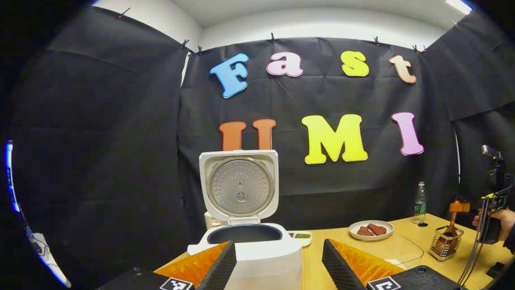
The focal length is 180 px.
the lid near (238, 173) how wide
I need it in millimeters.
225 mm
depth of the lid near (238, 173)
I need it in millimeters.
498 mm
